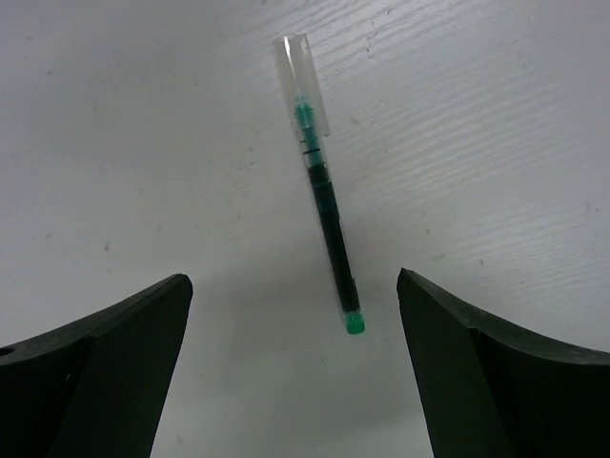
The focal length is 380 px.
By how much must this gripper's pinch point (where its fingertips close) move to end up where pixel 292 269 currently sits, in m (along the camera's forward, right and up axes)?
(0.046, -0.002, 0.000)

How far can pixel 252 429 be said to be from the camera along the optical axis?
0.722 feet

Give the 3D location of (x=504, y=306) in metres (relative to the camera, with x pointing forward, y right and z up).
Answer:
(0.187, 0.099, -0.038)

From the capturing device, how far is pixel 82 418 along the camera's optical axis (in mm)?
78

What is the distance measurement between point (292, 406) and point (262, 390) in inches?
0.76

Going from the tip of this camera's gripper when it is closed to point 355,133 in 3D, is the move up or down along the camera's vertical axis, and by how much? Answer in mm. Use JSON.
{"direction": "up", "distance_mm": 65}

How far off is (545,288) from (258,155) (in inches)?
6.10

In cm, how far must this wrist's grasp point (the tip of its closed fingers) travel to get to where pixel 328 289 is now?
5.0

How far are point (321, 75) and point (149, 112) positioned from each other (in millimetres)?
86

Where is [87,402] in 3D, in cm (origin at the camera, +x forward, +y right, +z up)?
(8.0, -4.7, -3.6)

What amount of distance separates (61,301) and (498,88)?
9.98 inches

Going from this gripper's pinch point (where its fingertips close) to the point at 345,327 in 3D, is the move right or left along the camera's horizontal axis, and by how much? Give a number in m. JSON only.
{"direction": "right", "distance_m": 0.026}

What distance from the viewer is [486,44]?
0.16m

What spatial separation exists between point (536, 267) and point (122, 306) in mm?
180

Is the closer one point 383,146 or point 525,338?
point 525,338

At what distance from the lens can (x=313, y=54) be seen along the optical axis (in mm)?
170

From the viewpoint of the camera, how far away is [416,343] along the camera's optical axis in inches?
4.96

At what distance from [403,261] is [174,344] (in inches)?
4.44

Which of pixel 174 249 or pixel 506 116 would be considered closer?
pixel 506 116

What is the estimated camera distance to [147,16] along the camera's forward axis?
0.572 feet

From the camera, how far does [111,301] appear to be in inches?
8.30

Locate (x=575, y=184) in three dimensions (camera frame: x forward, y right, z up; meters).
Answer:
(0.171, 0.123, 0.022)

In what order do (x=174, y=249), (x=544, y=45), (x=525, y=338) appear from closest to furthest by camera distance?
(x=525, y=338) → (x=544, y=45) → (x=174, y=249)

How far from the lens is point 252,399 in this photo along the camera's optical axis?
0.21 meters

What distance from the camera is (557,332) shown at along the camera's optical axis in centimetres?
18.7

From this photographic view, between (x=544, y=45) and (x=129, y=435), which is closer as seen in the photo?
(x=129, y=435)

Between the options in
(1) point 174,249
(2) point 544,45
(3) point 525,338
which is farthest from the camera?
(1) point 174,249
